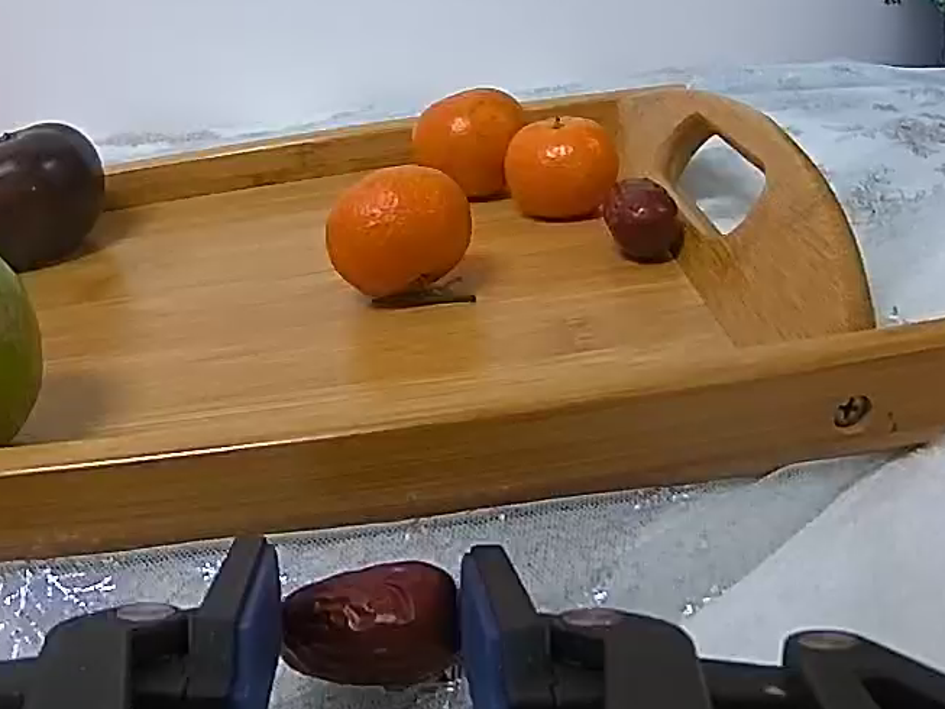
For the smaller tangerine near x=556, y=161, the width is 4 centimetres.
The wooden tray has a depth from the camera of 20 centimetres.
The distance between the camera and the smaller tangerine near x=556, y=161 comes out to 34 centimetres.
